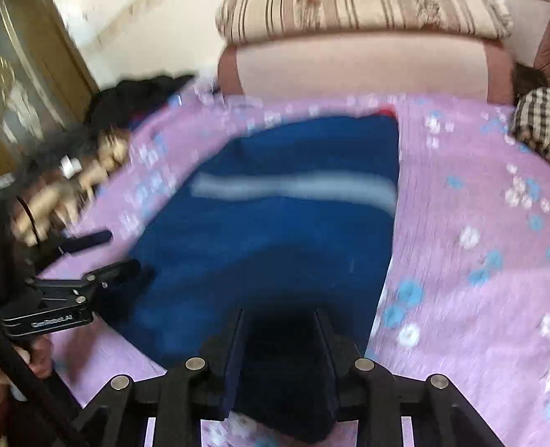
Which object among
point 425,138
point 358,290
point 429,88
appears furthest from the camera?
point 429,88

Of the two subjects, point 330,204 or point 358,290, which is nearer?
point 358,290

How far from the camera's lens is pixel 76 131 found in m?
0.52

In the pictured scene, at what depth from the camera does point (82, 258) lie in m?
0.38

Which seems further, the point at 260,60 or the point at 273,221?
the point at 260,60

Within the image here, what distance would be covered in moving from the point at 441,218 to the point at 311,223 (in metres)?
0.15

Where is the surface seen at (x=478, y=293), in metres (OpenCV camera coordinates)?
(0.180, 0.056, 0.164)

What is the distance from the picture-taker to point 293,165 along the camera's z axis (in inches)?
11.03

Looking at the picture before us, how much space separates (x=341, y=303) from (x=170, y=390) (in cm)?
13.6

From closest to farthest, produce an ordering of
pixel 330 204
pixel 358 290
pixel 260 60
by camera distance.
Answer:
pixel 358 290, pixel 330 204, pixel 260 60

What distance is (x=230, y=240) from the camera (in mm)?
238

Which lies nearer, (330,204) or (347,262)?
(347,262)

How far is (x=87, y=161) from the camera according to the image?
52.2 centimetres

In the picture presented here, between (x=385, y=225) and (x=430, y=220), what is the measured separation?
0.251 feet

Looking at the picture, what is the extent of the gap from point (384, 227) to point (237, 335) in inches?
6.26

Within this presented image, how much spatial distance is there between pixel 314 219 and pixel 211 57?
95.9 cm

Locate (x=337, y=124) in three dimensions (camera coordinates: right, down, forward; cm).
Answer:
(7.6, -12.3, 29.0)

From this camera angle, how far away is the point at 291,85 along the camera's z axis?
0.57 meters

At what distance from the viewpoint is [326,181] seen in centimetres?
24.9

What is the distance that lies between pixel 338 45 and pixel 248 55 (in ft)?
0.76

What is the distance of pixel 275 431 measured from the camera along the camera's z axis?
0.461 feet

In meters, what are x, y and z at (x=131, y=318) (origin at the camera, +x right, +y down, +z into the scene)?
(-0.153, 0.097, 0.224)

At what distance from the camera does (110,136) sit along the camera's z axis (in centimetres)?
65.1
